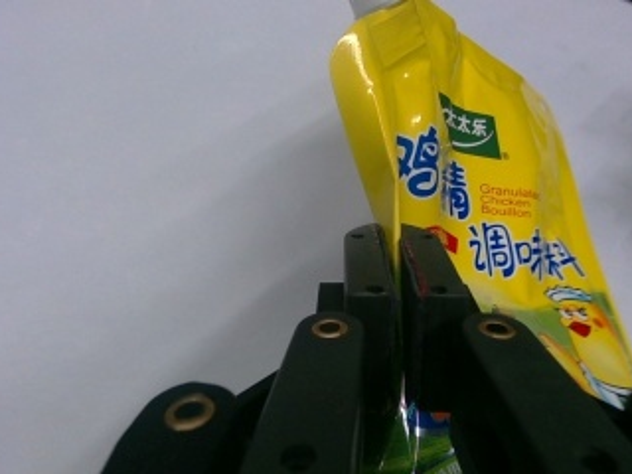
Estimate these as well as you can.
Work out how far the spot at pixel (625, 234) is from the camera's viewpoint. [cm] 19.0
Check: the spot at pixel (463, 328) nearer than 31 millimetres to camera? nope
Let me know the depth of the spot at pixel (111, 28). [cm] 23.1
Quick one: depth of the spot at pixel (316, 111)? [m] 0.213
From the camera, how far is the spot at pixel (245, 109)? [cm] 21.0
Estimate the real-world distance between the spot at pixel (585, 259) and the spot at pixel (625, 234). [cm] 4.7
